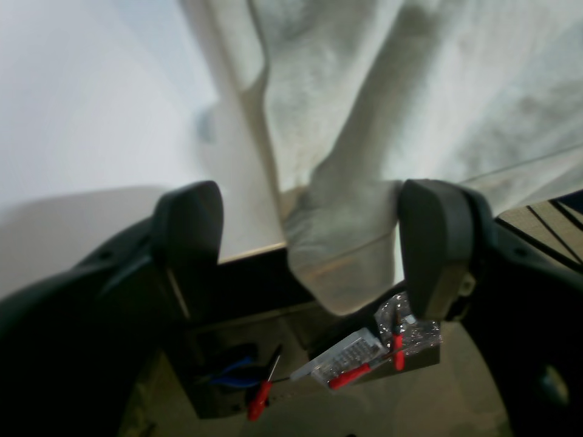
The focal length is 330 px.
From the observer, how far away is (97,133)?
0.482 feet

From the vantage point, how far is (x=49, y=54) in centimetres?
13.4

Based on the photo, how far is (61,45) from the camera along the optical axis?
0.132 m

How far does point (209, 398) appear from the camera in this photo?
57.0cm

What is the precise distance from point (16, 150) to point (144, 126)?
0.054m

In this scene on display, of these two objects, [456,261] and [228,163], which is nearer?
[456,261]

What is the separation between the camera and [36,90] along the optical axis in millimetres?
139

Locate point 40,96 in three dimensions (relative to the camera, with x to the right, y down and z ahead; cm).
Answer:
(-9.9, -4.9, 14.0)

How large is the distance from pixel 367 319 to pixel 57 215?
45.1cm

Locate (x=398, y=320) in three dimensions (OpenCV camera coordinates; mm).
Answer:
(175, 168, 525)

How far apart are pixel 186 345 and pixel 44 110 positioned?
1.513 ft

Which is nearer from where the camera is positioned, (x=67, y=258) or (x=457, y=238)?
(x=457, y=238)

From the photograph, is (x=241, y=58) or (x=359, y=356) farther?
(x=359, y=356)

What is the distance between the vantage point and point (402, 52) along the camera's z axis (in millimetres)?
113

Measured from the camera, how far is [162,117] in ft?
0.476

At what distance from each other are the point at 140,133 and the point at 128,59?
29 millimetres

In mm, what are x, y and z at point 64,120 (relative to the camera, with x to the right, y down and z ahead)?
(-93, -40, 144)

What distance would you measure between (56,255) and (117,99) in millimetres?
85

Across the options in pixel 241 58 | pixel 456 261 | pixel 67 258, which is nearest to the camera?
pixel 456 261

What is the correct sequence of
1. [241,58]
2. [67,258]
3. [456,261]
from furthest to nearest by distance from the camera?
1. [67,258]
2. [241,58]
3. [456,261]

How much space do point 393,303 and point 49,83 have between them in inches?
19.40

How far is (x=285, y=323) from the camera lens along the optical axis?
515mm

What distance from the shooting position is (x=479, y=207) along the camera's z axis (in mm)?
72
